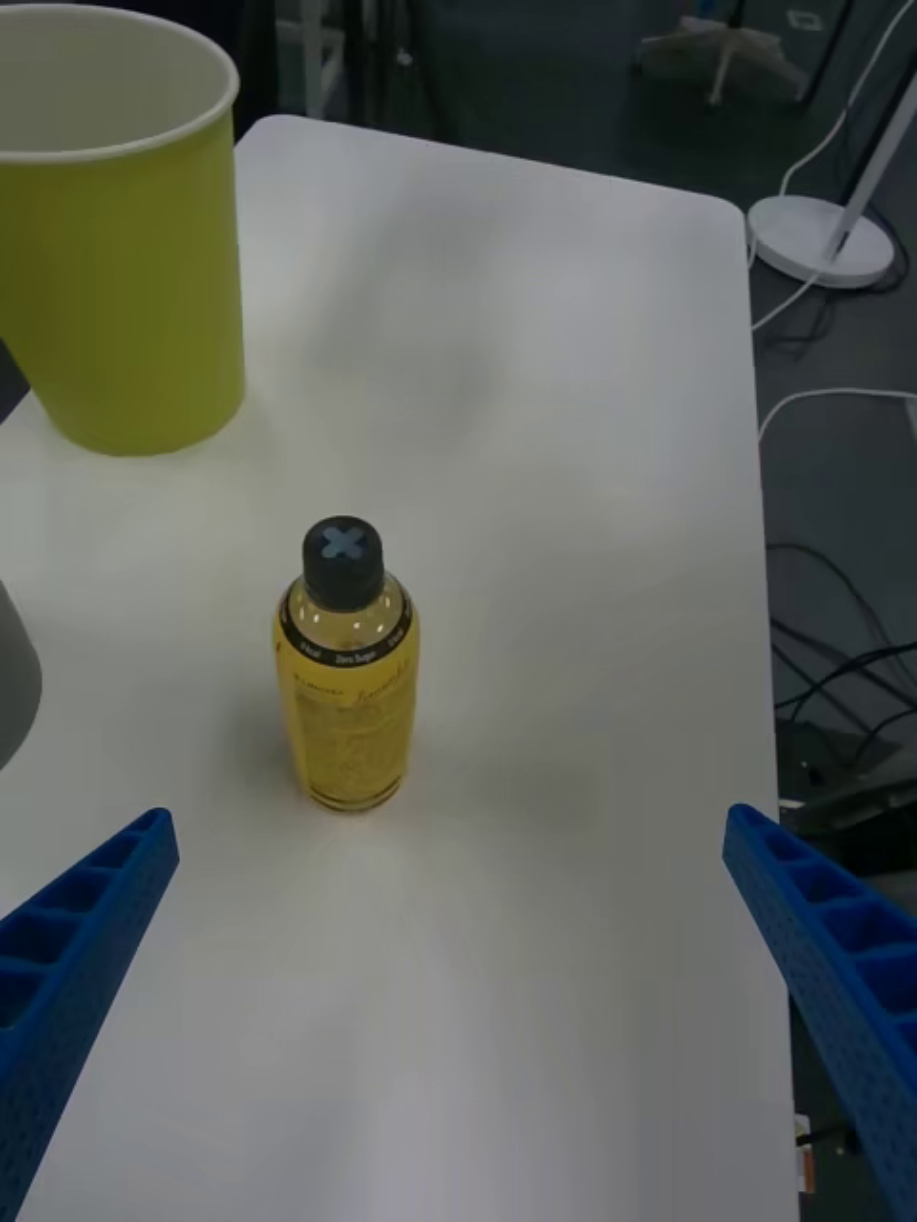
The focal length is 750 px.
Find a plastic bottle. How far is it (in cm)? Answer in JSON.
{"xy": [348, 678], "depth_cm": 30.2}
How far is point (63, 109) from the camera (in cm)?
51.4
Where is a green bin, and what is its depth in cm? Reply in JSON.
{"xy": [127, 289], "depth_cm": 45.6}
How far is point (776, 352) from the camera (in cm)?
202.5
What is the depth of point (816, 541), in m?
1.633
